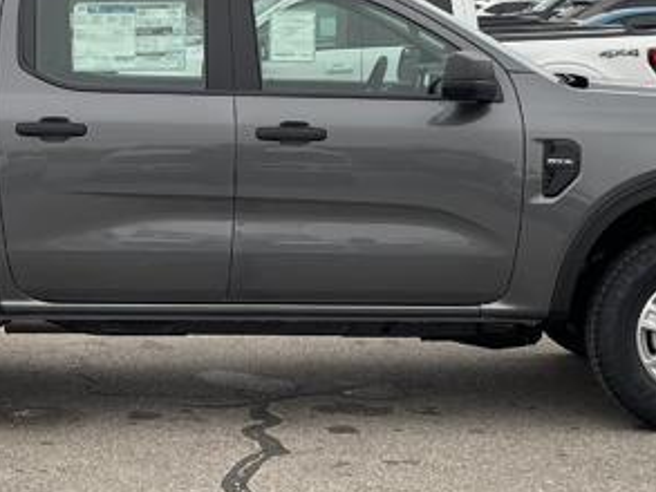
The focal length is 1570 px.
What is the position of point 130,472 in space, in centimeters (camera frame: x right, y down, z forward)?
(-72, 83, 574)

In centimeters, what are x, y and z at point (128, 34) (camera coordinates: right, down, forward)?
(-79, -84, 621)

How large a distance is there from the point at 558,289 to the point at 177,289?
1.50 m

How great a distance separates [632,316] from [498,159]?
2.70ft

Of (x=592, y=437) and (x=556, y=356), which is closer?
(x=592, y=437)

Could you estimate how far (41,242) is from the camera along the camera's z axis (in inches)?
239

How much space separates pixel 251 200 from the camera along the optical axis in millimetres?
6119

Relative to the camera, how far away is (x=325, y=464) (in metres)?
5.89

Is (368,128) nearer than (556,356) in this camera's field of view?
Yes

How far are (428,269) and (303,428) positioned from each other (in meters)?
0.85

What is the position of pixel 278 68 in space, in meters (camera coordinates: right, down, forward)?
(-0.19, -0.70, 6.19)

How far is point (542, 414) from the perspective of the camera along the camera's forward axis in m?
6.74

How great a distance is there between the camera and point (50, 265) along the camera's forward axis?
6096 mm

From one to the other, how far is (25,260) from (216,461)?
1.09 m

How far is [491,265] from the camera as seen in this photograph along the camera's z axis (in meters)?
6.22

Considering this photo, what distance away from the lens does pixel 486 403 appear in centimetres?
694

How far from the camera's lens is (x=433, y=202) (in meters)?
6.16

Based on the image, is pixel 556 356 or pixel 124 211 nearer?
pixel 124 211

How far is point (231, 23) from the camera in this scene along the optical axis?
20.3 ft

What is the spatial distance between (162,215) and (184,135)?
327 millimetres

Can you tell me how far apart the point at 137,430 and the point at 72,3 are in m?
1.75
